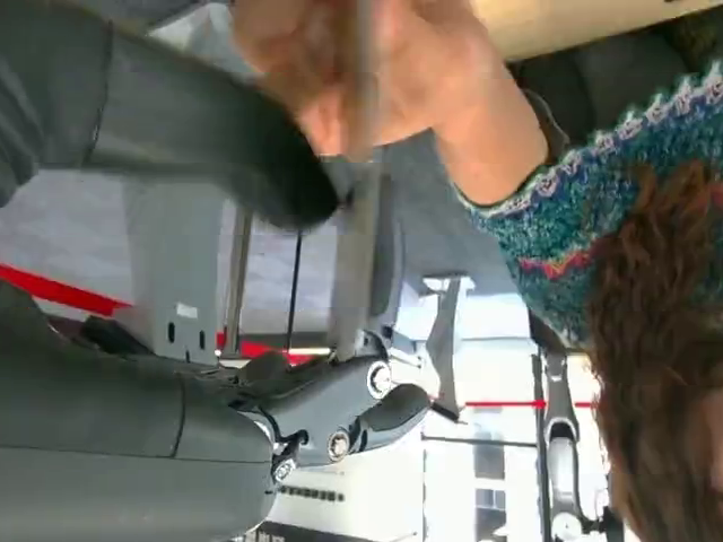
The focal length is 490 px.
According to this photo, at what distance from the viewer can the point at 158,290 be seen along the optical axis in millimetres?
1100

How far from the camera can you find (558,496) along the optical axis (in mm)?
1555

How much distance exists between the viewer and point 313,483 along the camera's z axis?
410.2cm

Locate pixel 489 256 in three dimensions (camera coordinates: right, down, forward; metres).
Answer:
(0.799, -0.090, 3.142)

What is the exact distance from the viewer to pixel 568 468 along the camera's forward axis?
1569mm

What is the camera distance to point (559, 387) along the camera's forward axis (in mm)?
1642

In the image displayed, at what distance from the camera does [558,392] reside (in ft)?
5.383

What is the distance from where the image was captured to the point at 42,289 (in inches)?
40.43

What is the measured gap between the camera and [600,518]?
1.540m

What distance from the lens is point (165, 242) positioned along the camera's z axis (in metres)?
1.137
